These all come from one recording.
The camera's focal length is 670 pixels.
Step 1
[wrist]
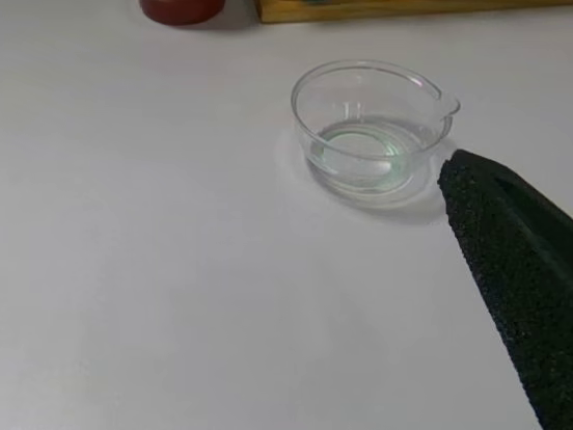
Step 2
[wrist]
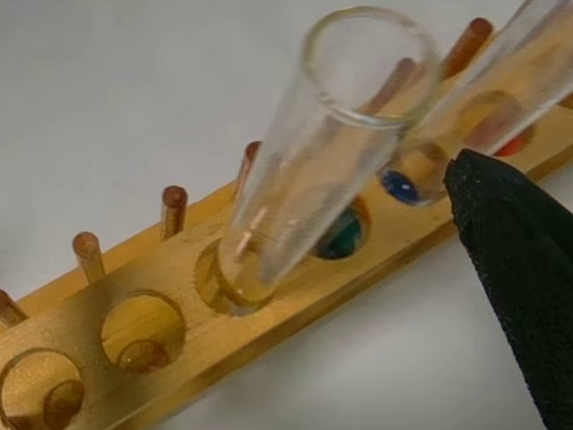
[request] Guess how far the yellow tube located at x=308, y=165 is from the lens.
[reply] 10.5 cm
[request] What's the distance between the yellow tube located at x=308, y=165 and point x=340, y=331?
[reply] 17.7 cm
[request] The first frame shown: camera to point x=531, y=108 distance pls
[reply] 47.1 cm
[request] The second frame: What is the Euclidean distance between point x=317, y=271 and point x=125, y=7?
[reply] 18.7 cm
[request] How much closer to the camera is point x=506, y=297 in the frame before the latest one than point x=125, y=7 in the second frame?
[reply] 19.4 cm
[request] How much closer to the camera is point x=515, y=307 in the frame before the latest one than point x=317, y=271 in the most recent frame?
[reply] 7.4 cm
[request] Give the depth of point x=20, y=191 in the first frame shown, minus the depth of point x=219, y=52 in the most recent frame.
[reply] 6.9 cm
